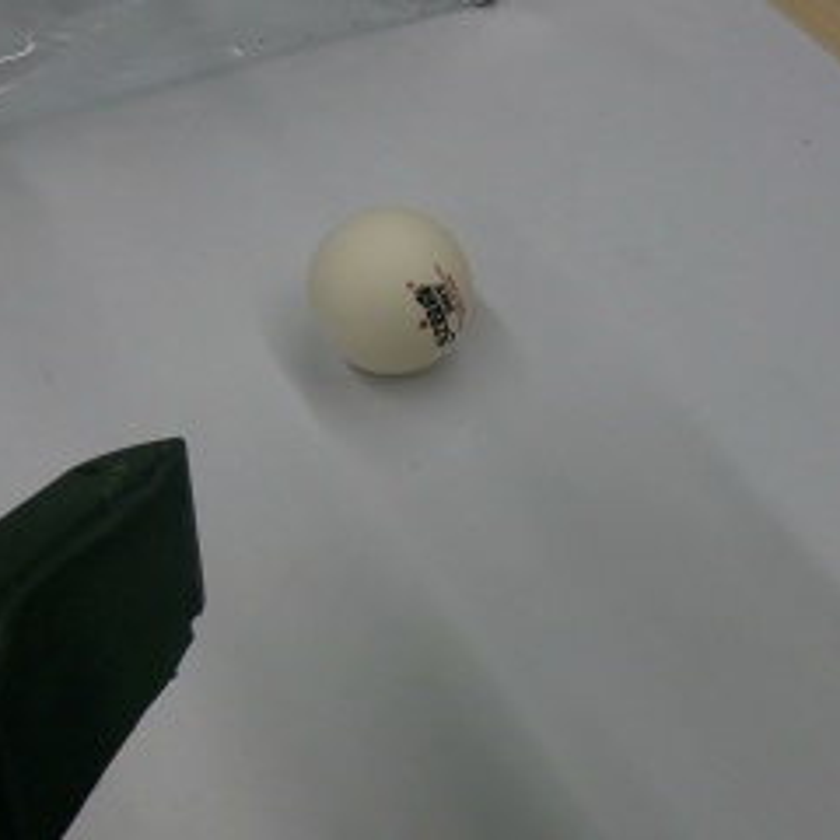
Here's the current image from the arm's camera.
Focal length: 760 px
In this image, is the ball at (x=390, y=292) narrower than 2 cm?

No.

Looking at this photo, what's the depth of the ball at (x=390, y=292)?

Somewhere near 17 cm.

